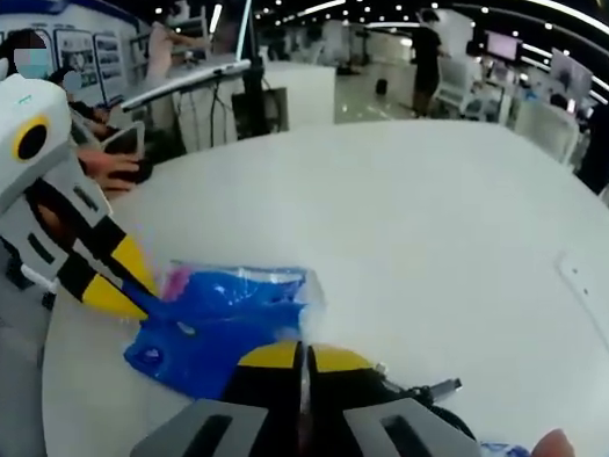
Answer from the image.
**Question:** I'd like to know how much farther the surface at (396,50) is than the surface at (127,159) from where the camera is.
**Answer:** 303.4 cm

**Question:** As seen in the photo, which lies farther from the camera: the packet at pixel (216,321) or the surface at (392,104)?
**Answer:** the surface at (392,104)

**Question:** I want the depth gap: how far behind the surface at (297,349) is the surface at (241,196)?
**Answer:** 18.6 cm

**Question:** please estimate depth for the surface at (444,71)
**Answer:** 194.9 cm

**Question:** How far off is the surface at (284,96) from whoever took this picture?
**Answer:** 161.8 cm

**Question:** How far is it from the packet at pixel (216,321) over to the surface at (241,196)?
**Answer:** 17.8 cm

